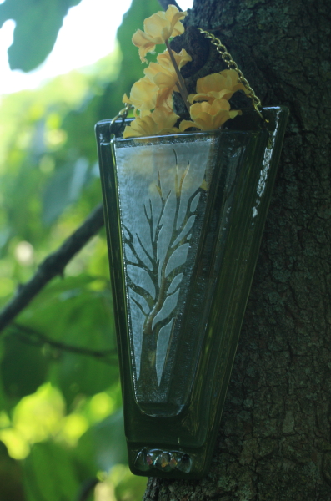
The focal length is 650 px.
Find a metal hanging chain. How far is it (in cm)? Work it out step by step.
Position in the image: (234, 67)
Edges: (200, 27), (264, 118)
Size in pixels = √((264 - 200)² + (118 - 27)²) = 111 px
Physical size ≈ 5.9 cm
Depth = focal length · physical size / size in pixels = 650 · 5.9 / 111 = 34.5 cm
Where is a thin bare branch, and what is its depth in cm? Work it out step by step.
Position in the image: (57, 344)
Edges: (12, 326), (116, 354)
Size in pixels = √((116 - 12)² + (354 - 326)²) = 108 px
Physical size ≈ 9.9 cm
Depth = focal length · physical size / size in pixels = 650 · 9.9 / 108 = 59.6 cm
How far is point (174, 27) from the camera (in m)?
0.340
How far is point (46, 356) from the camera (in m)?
0.639
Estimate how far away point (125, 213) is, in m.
0.355
